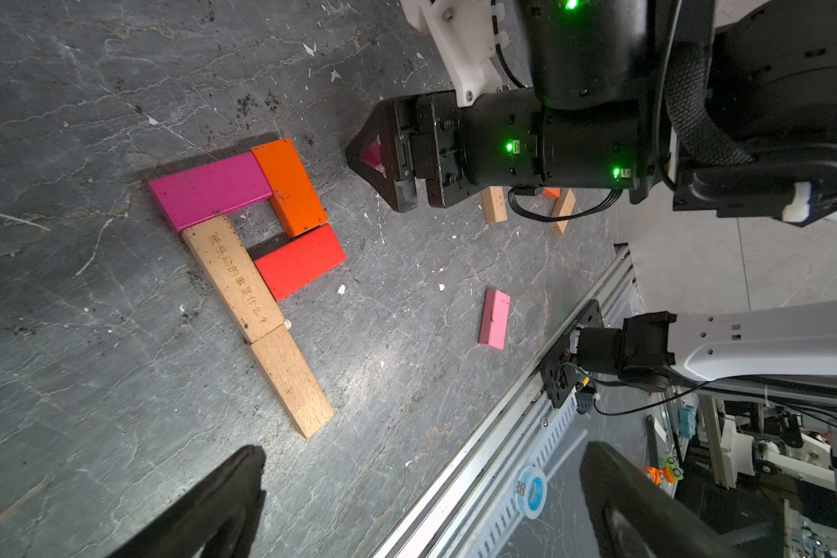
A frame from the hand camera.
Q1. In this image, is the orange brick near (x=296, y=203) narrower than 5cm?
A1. Yep

